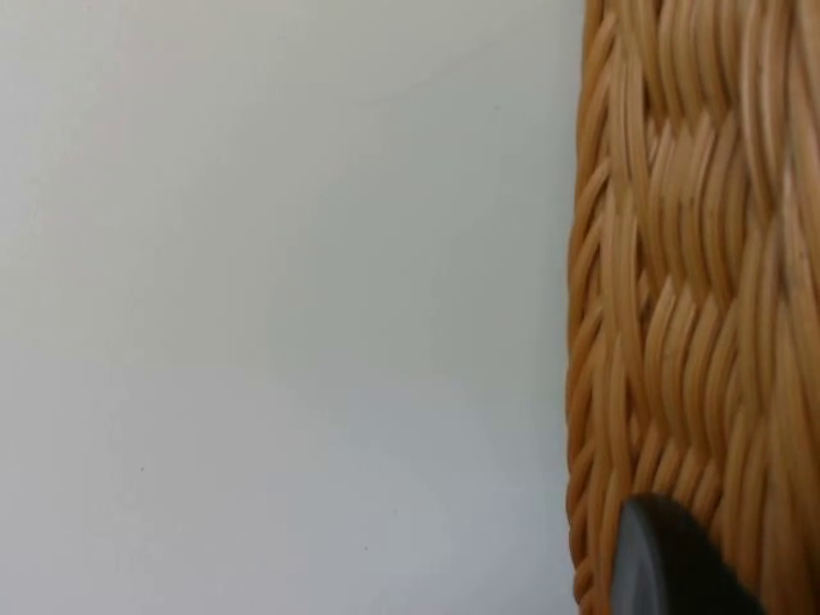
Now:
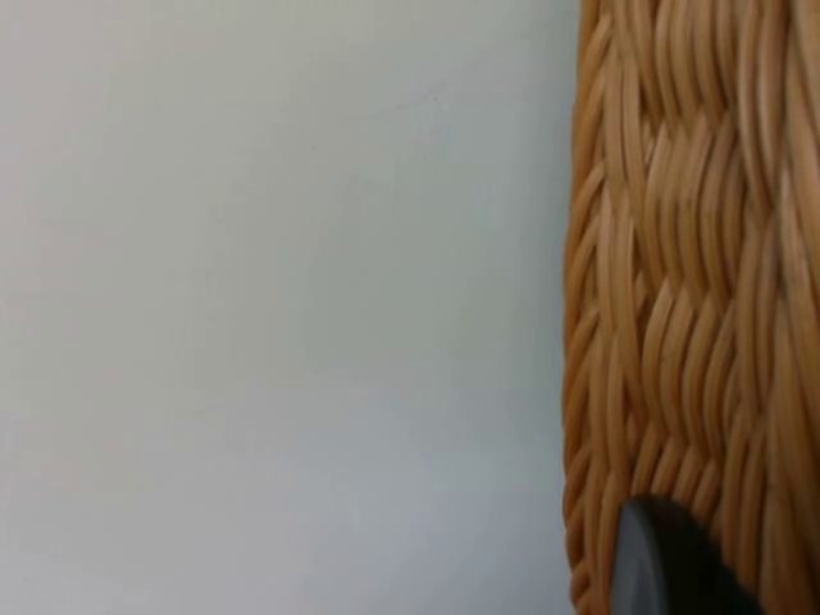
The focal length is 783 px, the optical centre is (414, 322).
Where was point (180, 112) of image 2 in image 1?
[489, 56]
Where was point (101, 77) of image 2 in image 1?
[433, 20]
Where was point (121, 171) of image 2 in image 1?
[436, 104]
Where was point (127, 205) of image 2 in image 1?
[437, 135]
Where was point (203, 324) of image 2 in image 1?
[481, 249]
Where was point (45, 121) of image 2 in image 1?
[385, 54]
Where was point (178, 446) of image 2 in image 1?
[447, 354]
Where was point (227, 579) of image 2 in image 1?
[470, 481]
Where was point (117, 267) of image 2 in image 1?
[421, 188]
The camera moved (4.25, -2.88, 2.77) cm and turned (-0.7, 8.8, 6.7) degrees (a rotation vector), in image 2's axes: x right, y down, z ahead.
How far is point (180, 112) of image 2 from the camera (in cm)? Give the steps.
Match in image 1: (489, 56)
Lens distortion: small
Without the rotation = (489, 56) rotated by (0.7, -8.8, -6.7) degrees = (337, 45)
Disparity in x = 337 - 180 = 157 px
Pixels from centre = 337 - 414 = -77 px
Depth = (focal length × move right - pixels from centre × move ahead) / disparity = (783 × 4.25 - (-77) × 2.77) / 157 = (3327.75 - (-213.29)) / 157 = 3541.04 / 157 = 22.6 cm
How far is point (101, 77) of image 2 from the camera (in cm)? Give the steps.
Match in image 1: (433, 20)
Lens distortion: small
Without the rotation = (433, 20) rotated by (0.7, -8.8, -6.7) degrees = (276, 12)
Disparity in x = 276 - 101 = 175 px
Pixels from centre = 276 - 414 = -138 px
Depth = (focal length × move right - pixels from centre × move ahead) / disparity = (783 × 4.25 - (-138) × 2.77) / 175 = (3327.75 - (-382.26)) / 175 = 3710.01 / 175 = 21.2 cm
